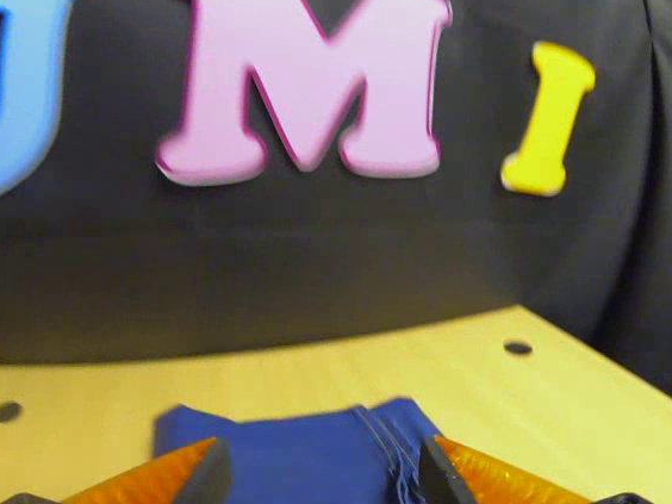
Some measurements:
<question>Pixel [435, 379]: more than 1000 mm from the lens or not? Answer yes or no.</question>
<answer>no</answer>
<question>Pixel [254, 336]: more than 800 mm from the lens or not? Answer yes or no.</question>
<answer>no</answer>
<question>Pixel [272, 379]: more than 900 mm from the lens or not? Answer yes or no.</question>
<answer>no</answer>
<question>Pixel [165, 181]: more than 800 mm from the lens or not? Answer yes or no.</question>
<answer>no</answer>
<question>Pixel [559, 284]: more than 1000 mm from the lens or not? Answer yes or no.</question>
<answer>no</answer>
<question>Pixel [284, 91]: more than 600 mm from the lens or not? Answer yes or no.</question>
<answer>no</answer>
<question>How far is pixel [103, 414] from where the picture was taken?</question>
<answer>408 mm</answer>
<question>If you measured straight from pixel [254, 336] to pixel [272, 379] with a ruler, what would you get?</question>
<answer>74 mm</answer>
